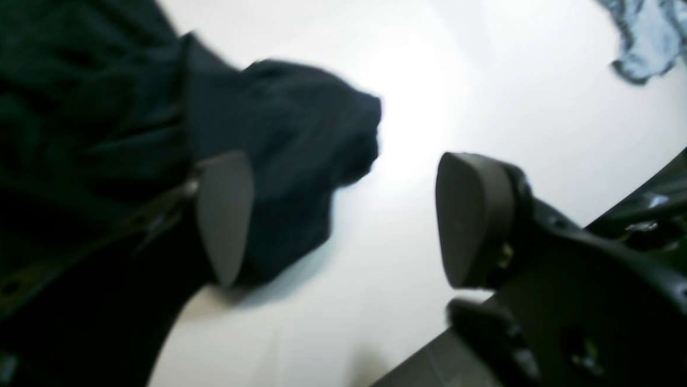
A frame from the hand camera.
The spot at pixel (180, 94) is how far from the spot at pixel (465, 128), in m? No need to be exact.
~0.27 m
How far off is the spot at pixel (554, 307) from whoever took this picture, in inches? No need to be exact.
I'd say 3 in.
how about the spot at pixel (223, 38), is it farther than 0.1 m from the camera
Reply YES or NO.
YES
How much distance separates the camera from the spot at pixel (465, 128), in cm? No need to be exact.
34 cm.
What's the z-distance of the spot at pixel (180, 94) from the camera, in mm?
Estimated at 211 mm.
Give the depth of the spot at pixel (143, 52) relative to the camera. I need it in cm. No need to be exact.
Estimated at 21 cm.
